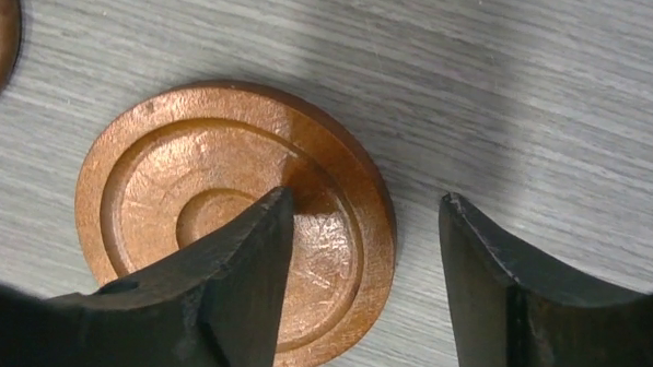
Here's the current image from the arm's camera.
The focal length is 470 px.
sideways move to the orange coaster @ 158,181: left 0.067 meters
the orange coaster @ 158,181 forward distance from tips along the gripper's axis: 0.006 meters
